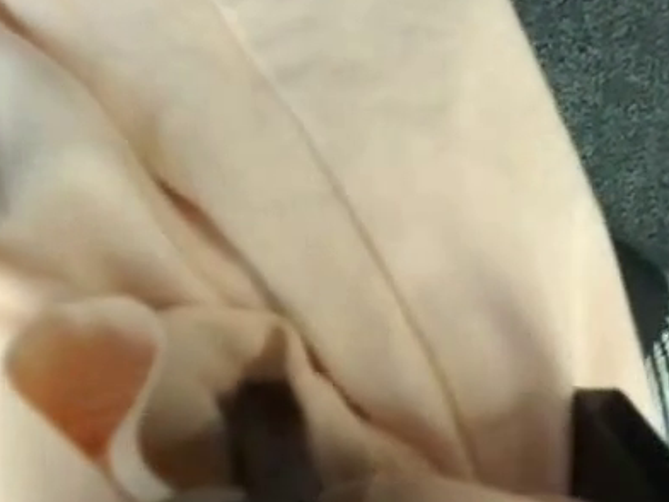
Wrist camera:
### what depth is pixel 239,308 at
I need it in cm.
16.3 cm

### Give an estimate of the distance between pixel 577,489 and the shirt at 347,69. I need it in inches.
2.5 in

